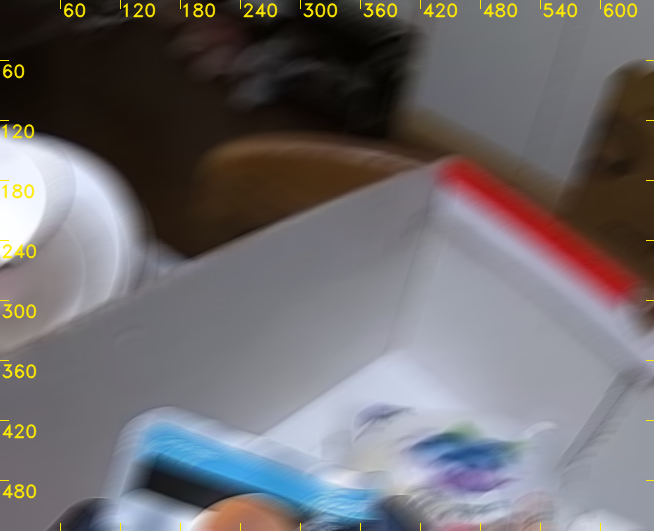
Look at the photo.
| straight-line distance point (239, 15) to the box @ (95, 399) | 2.39m |
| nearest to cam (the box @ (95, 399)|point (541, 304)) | The box @ (95, 399) |
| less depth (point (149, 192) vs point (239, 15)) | Point (149, 192) |
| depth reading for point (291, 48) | 2.13m |
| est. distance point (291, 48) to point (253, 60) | 0.13m |
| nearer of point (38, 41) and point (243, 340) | Point (243, 340) |
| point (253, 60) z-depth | 2.15m |
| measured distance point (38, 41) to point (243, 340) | 2.47m |
